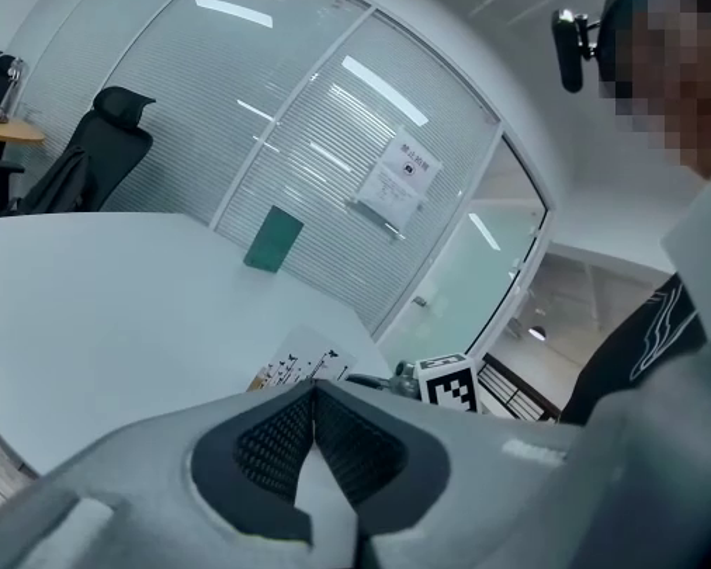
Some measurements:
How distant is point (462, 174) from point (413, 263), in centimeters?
Somewhere around 64.7 cm.
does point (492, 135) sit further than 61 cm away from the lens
yep
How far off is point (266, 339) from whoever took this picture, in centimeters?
42.9 cm from the camera.
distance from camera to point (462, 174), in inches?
I'd say 47.1 in.
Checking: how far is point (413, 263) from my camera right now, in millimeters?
The depth is 1252 mm.
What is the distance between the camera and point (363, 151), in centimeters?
It's about 98.7 cm away.
